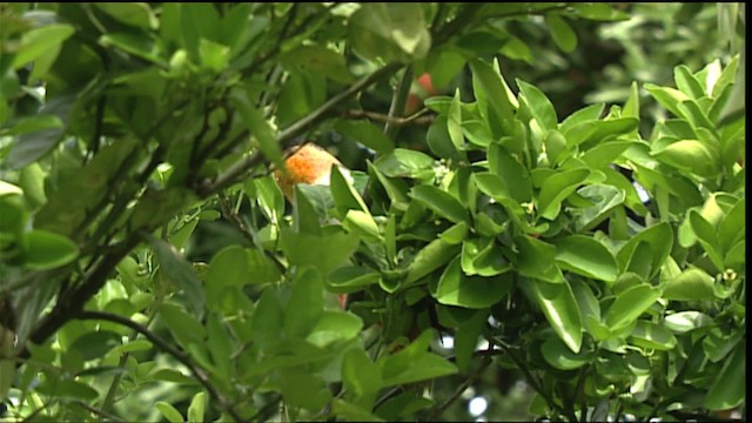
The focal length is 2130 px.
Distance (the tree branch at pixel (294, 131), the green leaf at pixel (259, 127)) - 0.10 m.
